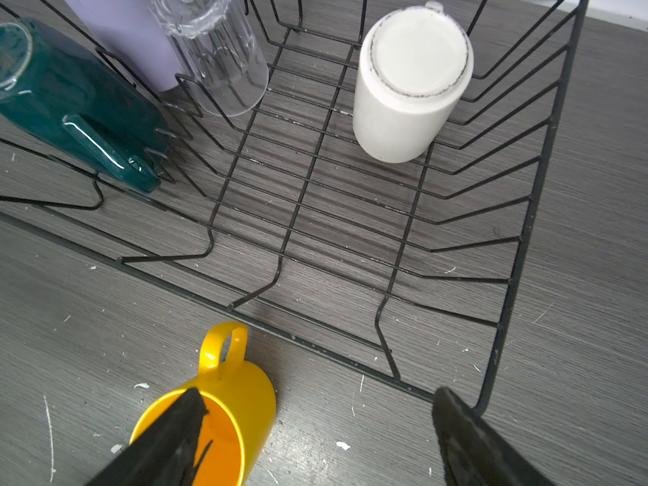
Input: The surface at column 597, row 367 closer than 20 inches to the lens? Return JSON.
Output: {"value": true}
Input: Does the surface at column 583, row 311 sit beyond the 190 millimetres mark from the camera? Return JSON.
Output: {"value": true}
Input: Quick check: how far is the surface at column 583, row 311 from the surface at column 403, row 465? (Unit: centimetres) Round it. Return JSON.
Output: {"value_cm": 22}
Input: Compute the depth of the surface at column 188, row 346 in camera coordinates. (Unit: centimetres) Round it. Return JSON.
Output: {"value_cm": 28}
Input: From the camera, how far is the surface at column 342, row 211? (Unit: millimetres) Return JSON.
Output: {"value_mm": 290}
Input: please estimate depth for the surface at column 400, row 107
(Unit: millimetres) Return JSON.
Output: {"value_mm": 196}
